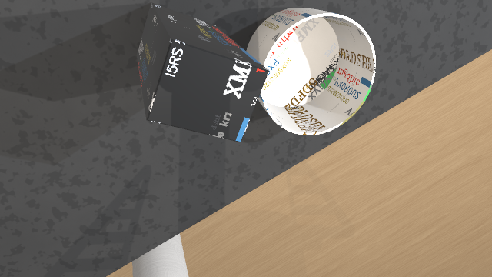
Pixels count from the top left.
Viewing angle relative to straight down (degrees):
30 deg
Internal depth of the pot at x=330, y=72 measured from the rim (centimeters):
5.8 cm
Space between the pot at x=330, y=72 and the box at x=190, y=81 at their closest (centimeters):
3.3 cm
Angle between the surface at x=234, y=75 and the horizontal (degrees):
0 deg
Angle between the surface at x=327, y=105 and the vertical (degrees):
4 deg
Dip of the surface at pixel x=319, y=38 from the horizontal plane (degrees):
0 deg
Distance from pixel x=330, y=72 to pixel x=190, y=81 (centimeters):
22.8 cm
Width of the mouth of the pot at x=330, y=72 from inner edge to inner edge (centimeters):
10.4 cm
